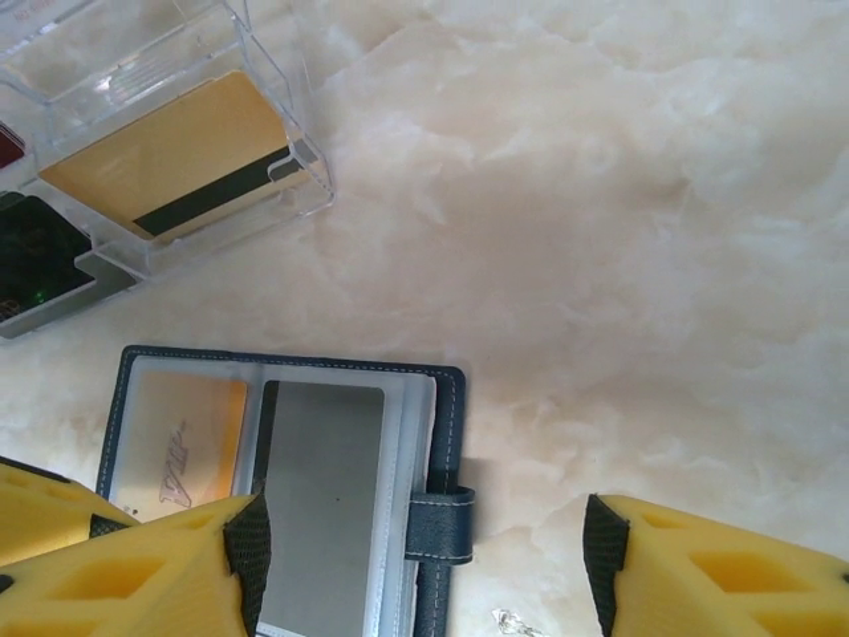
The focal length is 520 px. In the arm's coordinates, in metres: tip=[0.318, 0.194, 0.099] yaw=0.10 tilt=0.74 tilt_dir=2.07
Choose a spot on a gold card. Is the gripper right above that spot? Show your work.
Gold card: at (170, 158)
Where the gripper would land: (514, 483)
Offset right in the picture ≈ -0.122 m
Offset up in the picture ≈ 0.121 m
Picture right, in the arm's axes = (cos(yaw), sin(yaw)) = (cos(0.10), sin(0.10)) = (0.995, 0.100)
Picture up, in the arm's axes = (-sin(yaw), cos(yaw)) = (-0.100, 0.995)
Move = offset right × picture right + offset up × picture up = -0.122 × (0.995, 0.100) + 0.121 × (-0.100, 0.995) = (-0.133, 0.108) m
New position = tip + move = (0.318, 0.194) + (-0.133, 0.108) = (0.185, 0.302) m
Distance to move = √((-0.133)² + 0.108²) = 0.171 m
Lined up (within 0.02 m)? 0.171 ≥ 0.02, so no
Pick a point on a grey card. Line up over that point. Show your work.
Grey card: at (321, 498)
Where the gripper would land: (514, 483)
Offset right in the picture ≈ -0.066 m
Offset up in the picture ≈ -0.005 m
Picture right, in the arm's axes = (cos(yaw), sin(yaw)) = (cos(0.10), sin(0.10)) = (0.995, 0.100)
Picture up, in the arm's axes = (-sin(yaw), cos(yaw)) = (-0.100, 0.995)
Move = offset right × picture right + offset up × picture up = -0.066 × (0.995, 0.100) + (-0.005) × (-0.100, 0.995) = (-0.065, -0.012) m
New position = tip + move = (0.318, 0.194) + (-0.065, -0.012) = (0.253, 0.182) m
Distance to move = √((-0.065)² + (-0.012)²) = 0.066 m
Lined up to begin with (within 0.02 m)? 0.066 ≥ 0.02, so no
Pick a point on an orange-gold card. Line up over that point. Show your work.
Orange-gold card: at (177, 442)
Where the gripper would land: (514, 483)
Offset right in the picture ≈ -0.132 m
Offset up in the picture ≈ 0.013 m
Picture right, in the arm's axes = (cos(yaw), sin(yaw)) = (cos(0.10), sin(0.10)) = (0.995, 0.100)
Picture up, in the arm's axes = (-sin(yaw), cos(yaw)) = (-0.100, 0.995)
Move = offset right × picture right + offset up × picture up = -0.132 × (0.995, 0.100) + 0.013 × (-0.100, 0.995) = (-0.133, 0.000) m
New position = tip + move = (0.318, 0.194) + (-0.133, 0.000) = (0.185, 0.194) m
Distance to move = √((-0.133)² + 0.000²) = 0.133 m
Lined up to begin with (within 0.02 m)? 0.133 ≥ 0.02, so no
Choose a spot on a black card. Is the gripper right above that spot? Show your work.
Black card: at (33, 260)
Where the gripper would land: (514, 483)
Offset right in the picture ≈ -0.200 m
Offset up in the picture ≈ 0.090 m
Picture right, in the arm's axes = (cos(yaw), sin(yaw)) = (cos(0.10), sin(0.10)) = (0.995, 0.100)
Picture up, in the arm's axes = (-sin(yaw), cos(yaw)) = (-0.100, 0.995)
Move = offset right × picture right + offset up × picture up = -0.200 × (0.995, 0.100) + 0.090 × (-0.100, 0.995) = (-0.208, 0.070) m
New position = tip + move = (0.318, 0.194) + (-0.208, 0.070) = (0.110, 0.264) m
Distance to move = √((-0.208)² + 0.070²) = 0.219 m
Lined up (within 0.02 m)? 0.219 ≥ 0.02, so no
